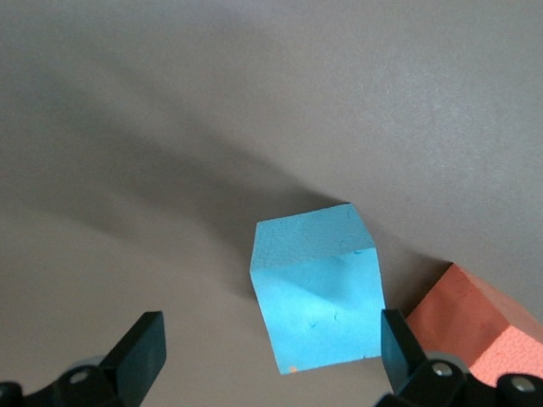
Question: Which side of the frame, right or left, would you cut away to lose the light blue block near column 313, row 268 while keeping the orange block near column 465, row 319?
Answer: left

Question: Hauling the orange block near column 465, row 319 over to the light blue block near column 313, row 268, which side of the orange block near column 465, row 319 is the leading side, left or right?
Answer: left

